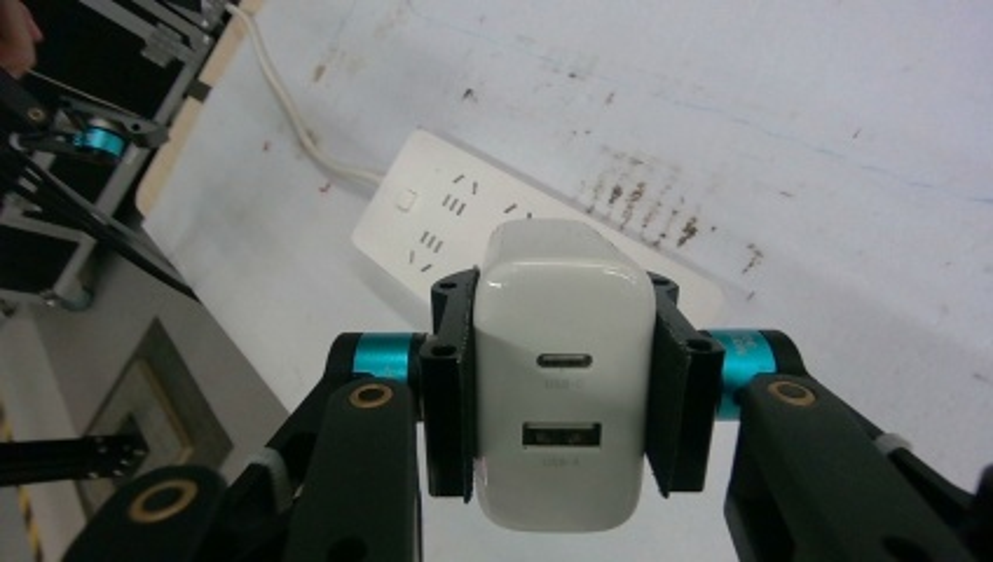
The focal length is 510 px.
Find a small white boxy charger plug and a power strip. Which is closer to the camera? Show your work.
Small white boxy charger plug: pixel (563, 310), depth ~ 8.2 cm
Power strip: pixel (446, 197), depth ~ 30.1 cm
Comparison: 8.2 < 30.1
Closer: small white boxy charger plug
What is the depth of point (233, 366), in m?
1.62
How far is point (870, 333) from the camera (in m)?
0.21
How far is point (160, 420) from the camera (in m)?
1.75
